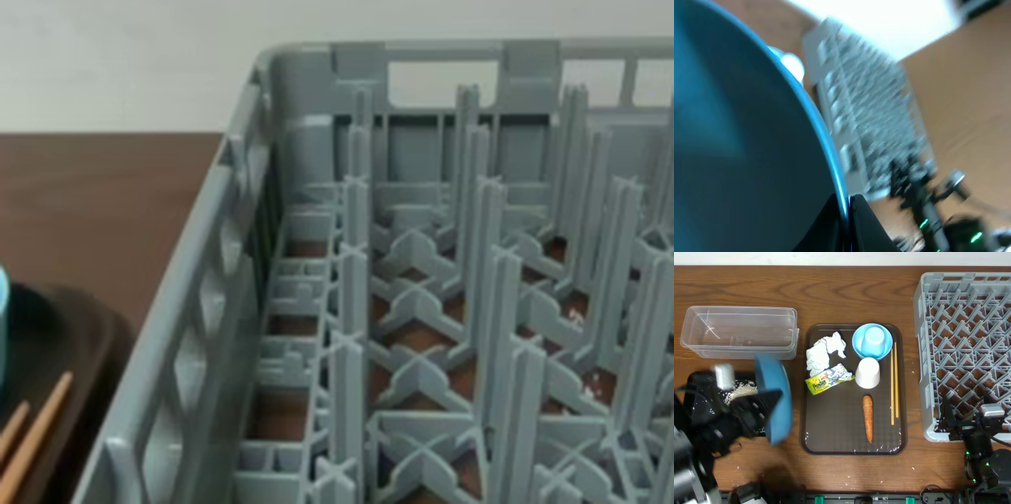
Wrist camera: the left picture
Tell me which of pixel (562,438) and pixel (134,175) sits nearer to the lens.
Pixel (562,438)
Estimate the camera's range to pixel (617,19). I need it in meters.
Approx. 0.545 metres
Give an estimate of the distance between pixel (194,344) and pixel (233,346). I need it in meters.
Approx. 0.046 metres
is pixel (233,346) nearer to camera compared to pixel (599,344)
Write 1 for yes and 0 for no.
1
